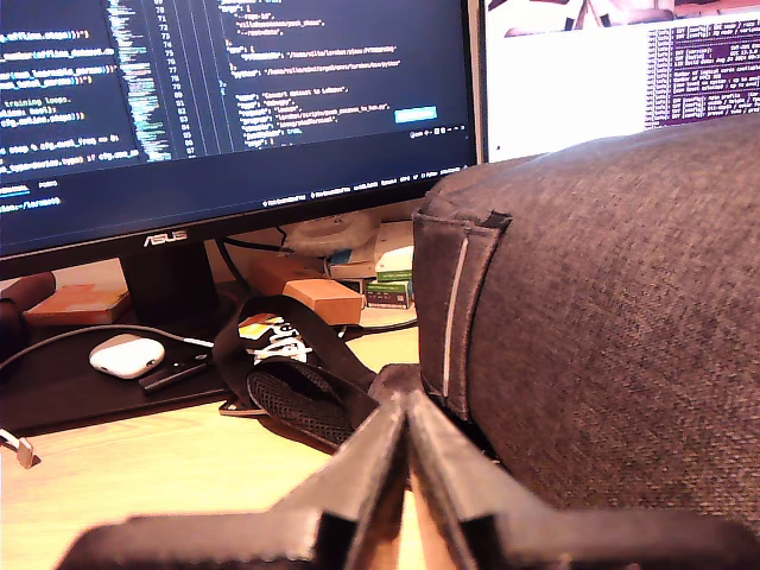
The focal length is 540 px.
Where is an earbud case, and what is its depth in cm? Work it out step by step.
Location: (124, 353)
Edges: (89, 356), (164, 356)
Apparent size = 164 - 89 = 75 px
True size: about 7.4 cm
Depth = focal length * true size / apparent size = 540 * 7.4 / 75 = 53.3 cm
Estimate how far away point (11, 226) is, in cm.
39.8
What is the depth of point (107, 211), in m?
0.422
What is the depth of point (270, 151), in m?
0.459
